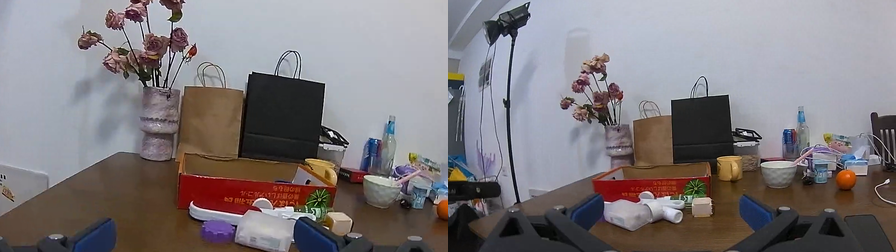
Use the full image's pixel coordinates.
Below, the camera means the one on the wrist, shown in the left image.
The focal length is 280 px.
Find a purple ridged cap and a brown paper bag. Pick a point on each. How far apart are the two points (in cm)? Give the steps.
Purple ridged cap: at (218, 231), depth ~ 42.1 cm
Brown paper bag: at (211, 122), depth ~ 93.5 cm
Offset across the image ~ 22.1 cm
Depth offset = 93.5 - 42.1 = 51.4 cm
Distance = sqrt(offset across the image**2 + depth offset**2) = sqrt(22.1**2 + 51.4**2) = 55.9 cm
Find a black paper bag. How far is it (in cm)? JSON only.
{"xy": [284, 118], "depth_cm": 87.5}
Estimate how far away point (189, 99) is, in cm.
95.8
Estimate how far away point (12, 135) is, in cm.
105.9
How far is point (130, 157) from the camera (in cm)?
91.7
